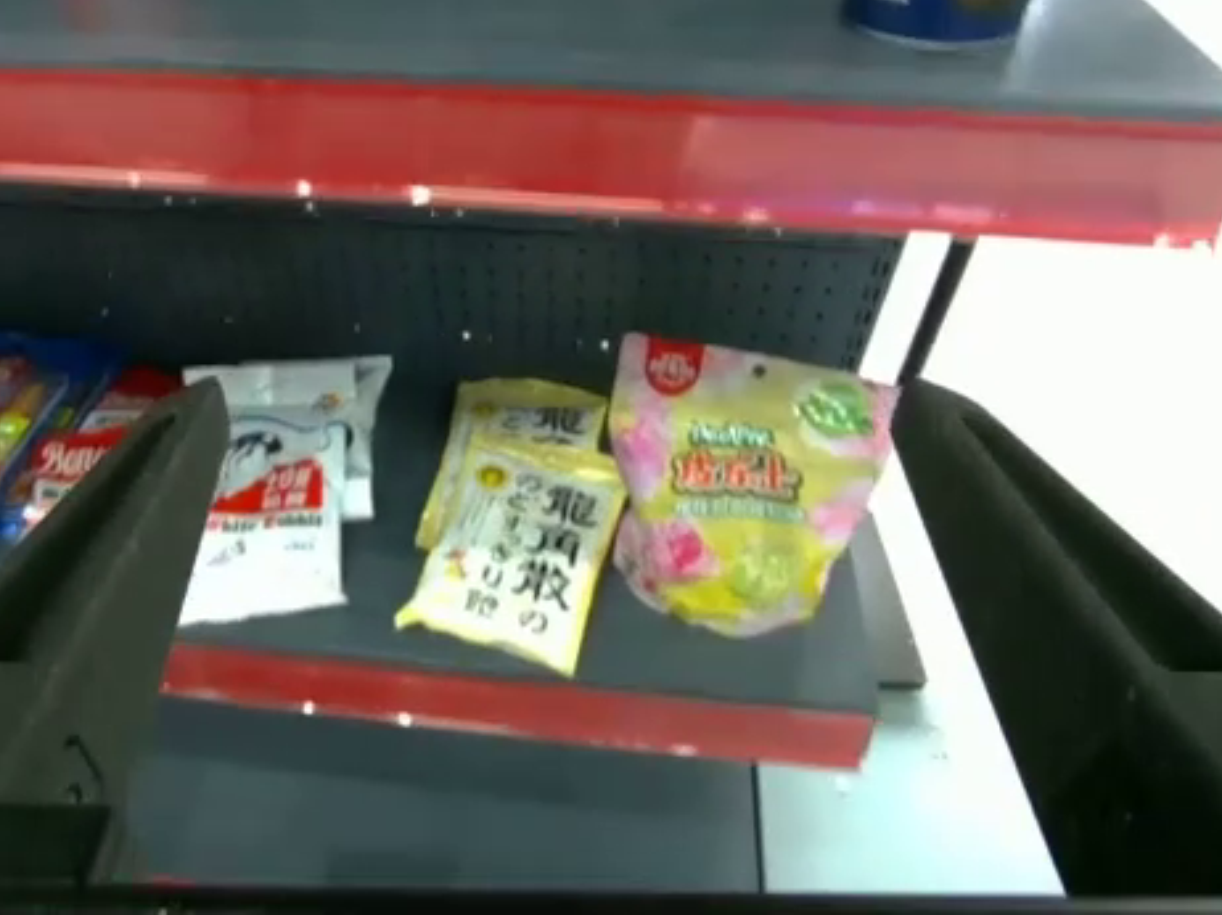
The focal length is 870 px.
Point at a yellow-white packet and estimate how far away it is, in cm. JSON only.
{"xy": [506, 588], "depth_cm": 62.7}
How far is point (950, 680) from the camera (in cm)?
111.7
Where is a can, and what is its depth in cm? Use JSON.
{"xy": [929, 3], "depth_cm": 30.6}
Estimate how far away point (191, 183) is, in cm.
31.7
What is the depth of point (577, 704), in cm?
60.5
